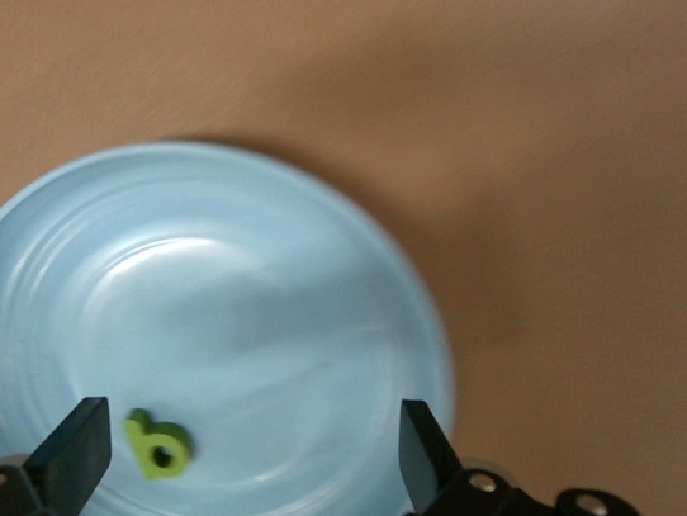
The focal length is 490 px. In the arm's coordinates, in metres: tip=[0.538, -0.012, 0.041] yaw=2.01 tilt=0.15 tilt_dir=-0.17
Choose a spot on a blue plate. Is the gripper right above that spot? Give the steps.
Blue plate: pixel (195, 283)
Where the gripper would land: (270, 366)
Gap right in the image ≈ -0.030 m
Gap up in the image ≈ 0.037 m
Image right, in the arm's axes = (cos(yaw), sin(yaw)) = (cos(2.01), sin(2.01)) = (-0.425, 0.905)
Image up, in the arm's axes = (-sin(yaw), cos(yaw)) = (-0.905, -0.425)
Move = gap right × image right + gap up × image up = -0.030 × (-0.425, 0.905) + 0.037 × (-0.905, -0.425) = (-0.021, -0.043) m
Target = tip + move = (0.538, -0.012) + (-0.021, -0.043) = (0.517, -0.055) m
Distance to move = √((-0.021)² + (-0.043)²) = 0.048 m
Lined up (within 0.02 m)? 0.048 ≥ 0.02, so no
